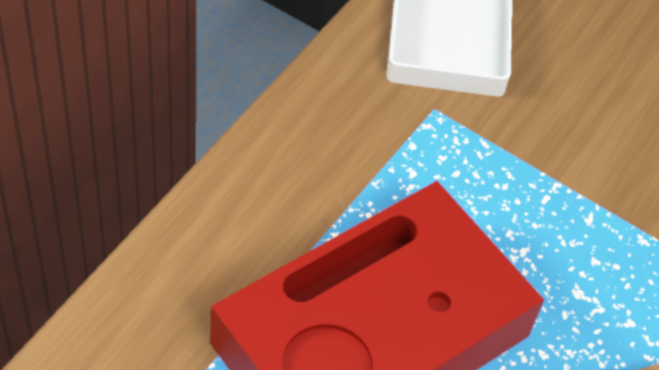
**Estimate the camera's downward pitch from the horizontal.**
54°

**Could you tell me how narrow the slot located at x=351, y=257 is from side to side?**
2 cm

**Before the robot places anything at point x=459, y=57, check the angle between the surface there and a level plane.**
0°

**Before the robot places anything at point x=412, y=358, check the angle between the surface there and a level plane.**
0°

